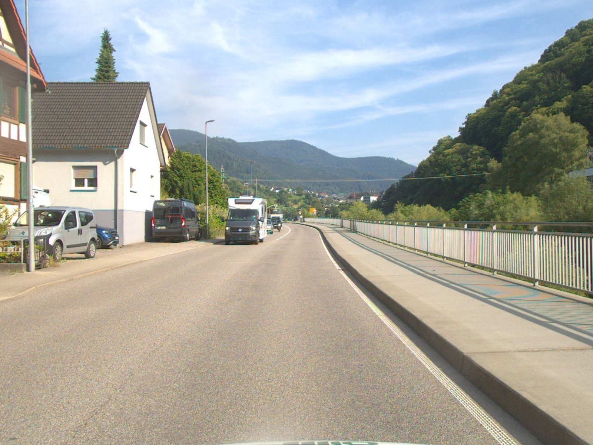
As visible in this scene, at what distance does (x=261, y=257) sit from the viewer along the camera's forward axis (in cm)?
2407

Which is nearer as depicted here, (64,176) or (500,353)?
(500,353)

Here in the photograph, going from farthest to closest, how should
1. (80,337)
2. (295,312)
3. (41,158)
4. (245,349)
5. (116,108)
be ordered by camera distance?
(116,108)
(41,158)
(295,312)
(80,337)
(245,349)

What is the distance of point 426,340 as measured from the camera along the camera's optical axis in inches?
308

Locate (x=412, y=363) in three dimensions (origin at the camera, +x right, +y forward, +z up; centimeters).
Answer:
(129, 669, -150)

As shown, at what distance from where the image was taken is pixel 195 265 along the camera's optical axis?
19737 millimetres

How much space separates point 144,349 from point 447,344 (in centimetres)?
356

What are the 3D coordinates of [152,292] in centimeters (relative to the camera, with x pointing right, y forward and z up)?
(-300, 1247, -140)

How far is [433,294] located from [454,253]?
7319 millimetres

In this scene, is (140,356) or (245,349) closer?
(140,356)

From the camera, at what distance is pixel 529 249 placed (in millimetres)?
12143

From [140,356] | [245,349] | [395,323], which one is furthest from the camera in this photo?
[395,323]

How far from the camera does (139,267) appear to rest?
18.7 m

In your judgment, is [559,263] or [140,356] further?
[559,263]

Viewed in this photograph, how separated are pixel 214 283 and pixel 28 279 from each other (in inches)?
170

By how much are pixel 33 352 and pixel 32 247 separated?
9279 mm

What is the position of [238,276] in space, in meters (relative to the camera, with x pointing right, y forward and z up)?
(-1.60, 16.49, -1.40)

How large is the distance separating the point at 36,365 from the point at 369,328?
4476 millimetres

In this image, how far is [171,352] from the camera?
7030 millimetres

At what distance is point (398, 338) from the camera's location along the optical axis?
802 centimetres

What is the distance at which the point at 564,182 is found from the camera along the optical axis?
68.3 m

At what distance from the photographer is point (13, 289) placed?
12.3 meters

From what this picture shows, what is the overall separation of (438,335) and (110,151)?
90.3 ft
